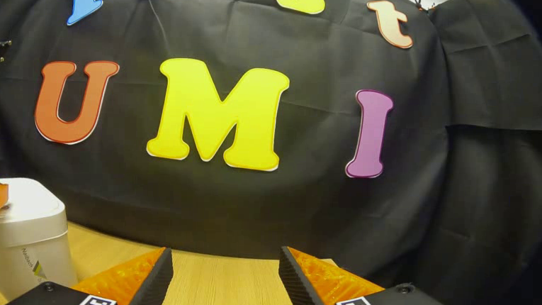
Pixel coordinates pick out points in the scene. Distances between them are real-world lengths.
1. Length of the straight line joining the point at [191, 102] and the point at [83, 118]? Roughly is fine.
Roughly 336 mm.
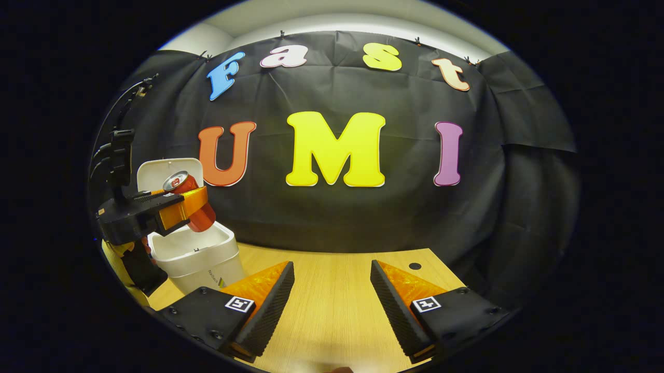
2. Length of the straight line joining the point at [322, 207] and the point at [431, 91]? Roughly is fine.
Roughly 733 mm.
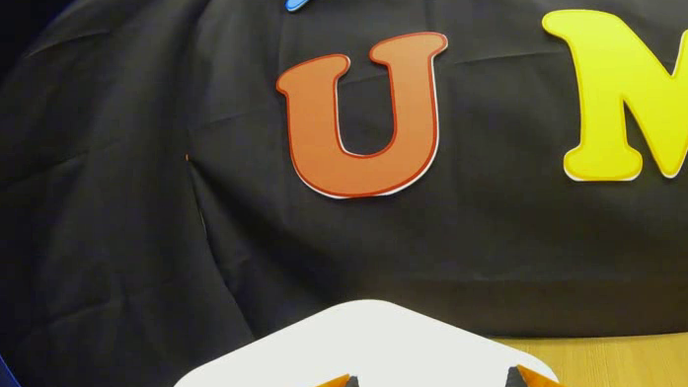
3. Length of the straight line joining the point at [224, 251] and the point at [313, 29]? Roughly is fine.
Roughly 546 mm.
